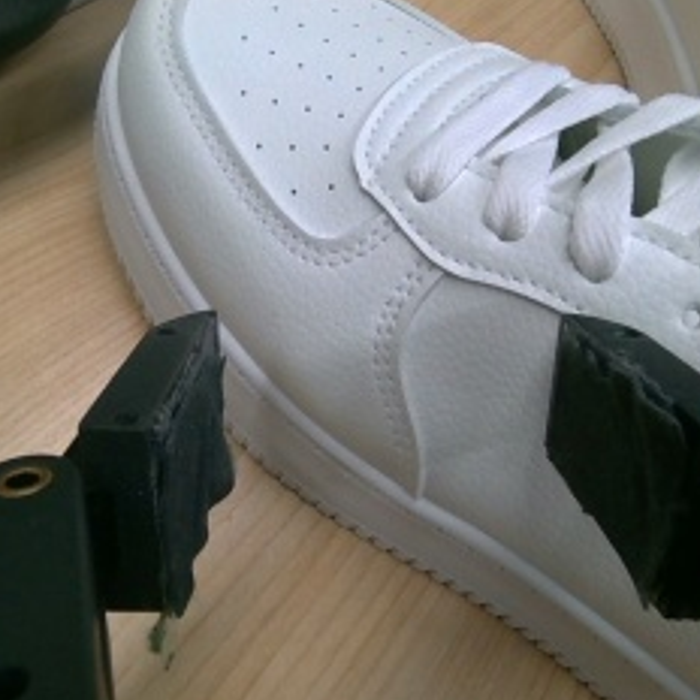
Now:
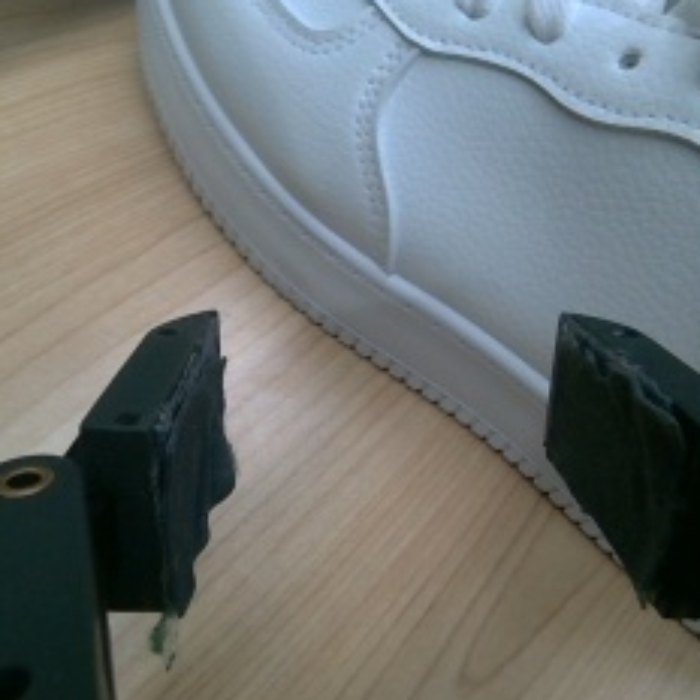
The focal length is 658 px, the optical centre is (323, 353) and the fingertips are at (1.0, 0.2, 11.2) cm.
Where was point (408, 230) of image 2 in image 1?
[438, 463]
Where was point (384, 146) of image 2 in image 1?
[408, 376]
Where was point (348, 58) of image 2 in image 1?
[359, 274]
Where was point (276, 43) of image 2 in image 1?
[272, 250]
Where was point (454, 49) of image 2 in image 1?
[485, 276]
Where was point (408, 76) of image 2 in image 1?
[431, 299]
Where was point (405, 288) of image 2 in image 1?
[436, 513]
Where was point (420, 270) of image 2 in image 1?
[453, 498]
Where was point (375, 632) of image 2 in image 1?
out of view
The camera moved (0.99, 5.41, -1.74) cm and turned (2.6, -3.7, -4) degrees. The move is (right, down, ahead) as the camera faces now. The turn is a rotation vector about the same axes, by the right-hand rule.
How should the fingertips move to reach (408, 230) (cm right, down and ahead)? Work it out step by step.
In image 1: (438, 463)
Lens distortion: small
With the camera's turn undone = (438, 463) rotated by (-2.6, 3.7, 4) degrees = (474, 505)
Disparity in y = 505 − 230 = 275 px
Pixels from centre = 505 − 353 = 152 px
Depth = (focal length × move down − pixels from centre × move ahead) ÷ disparity = (658 × 5.41 − 152 × (-1.74)) ÷ 275 = (3559.78 − (-264.48)) ÷ 275 = 3824.26 ÷ 275 = 13.9 cm
Right of the camera = (x − centre x) × depth ÷ focal length = (408 − 323) × 13.9 ÷ 658 = 1.8 cm
Down from the camera = (y − centre y) × depth ÷ focal length = (230 − 353) × 13.9 ÷ 658 = -2.6 cm
From the fingertips = (right, down, depth) − fingertips = (1.8, -2.6, 13.9) − (1.0, 0.2, 11.2) = (0.8, -2.8, 2.7) cm
Between the fingers? no
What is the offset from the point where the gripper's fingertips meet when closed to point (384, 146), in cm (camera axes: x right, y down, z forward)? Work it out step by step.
In image 1: (408, 376)
Lens distortion: small
With the camera's turn undone = (408, 376) rotated by (-2.6, 3.7, 4) degrees = (449, 414)
Disparity in y = 414 − 146 = 268 px
Pixels from centre = 414 − 353 = 61 px
Depth = (focal length × move down − pixels from centre × move ahead) ÷ disparity = (658 × 5.41 − 61 × (-1.74)) ÷ 268 = (3559.78 − (-106.14)) ÷ 268 = 3665.92 ÷ 268 = 13.7 cm
Right of the camera = (x − centre x) × depth ÷ focal length = (384 − 323) × 13.7 ÷ 658 = 1.3 cm
Down from the camera = (y − centre y) × depth ÷ focal length = (146 − 353) × 13.7 ÷ 658 = -4.3 cm
From the fingertips = (right, down, depth) − fingertips = (1.3, -4.3, 13.7) − (1.0, 0.2, 11.2) = (0.3, -4.5, 2.5) cm
Between the fingers? no
